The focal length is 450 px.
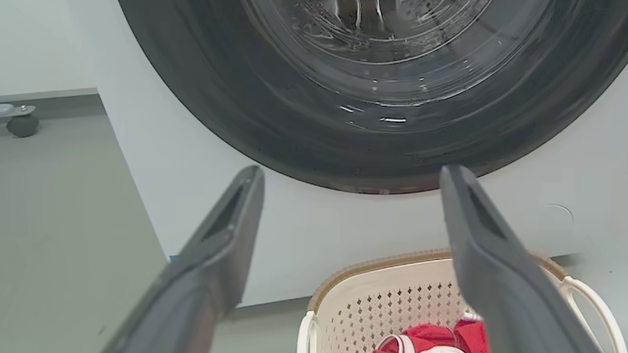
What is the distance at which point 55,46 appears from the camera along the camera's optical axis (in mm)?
1179

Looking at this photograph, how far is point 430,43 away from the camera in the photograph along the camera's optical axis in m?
0.476

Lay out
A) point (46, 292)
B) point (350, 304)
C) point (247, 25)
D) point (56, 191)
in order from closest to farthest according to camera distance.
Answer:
1. point (247, 25)
2. point (350, 304)
3. point (46, 292)
4. point (56, 191)

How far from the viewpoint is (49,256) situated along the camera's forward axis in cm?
84.3

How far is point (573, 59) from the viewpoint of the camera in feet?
1.411

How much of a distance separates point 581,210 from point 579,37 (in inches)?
9.94

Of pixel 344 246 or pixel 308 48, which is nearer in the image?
pixel 308 48

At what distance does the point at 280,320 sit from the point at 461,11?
48.5cm

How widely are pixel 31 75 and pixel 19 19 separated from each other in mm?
154

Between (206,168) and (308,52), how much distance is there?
0.172 meters

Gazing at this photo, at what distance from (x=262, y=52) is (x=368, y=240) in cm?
27.5

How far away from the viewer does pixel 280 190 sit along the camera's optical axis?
0.519 metres

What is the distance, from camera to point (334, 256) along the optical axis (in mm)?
589

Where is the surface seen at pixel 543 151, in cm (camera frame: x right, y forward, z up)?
(27.5, 50.8, 2.9)

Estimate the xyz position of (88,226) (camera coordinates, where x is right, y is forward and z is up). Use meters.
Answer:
(-0.440, 0.905, -0.099)

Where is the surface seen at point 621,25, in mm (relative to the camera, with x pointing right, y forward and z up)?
(302, 405, 148)

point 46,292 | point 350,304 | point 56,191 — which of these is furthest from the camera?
point 56,191

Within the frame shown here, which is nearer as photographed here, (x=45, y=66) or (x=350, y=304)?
(x=350, y=304)

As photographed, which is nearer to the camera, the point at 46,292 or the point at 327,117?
the point at 327,117

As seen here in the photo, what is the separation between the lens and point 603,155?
1.690 feet

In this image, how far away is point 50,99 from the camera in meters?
1.297

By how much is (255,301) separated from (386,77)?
370 mm

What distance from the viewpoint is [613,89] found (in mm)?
461
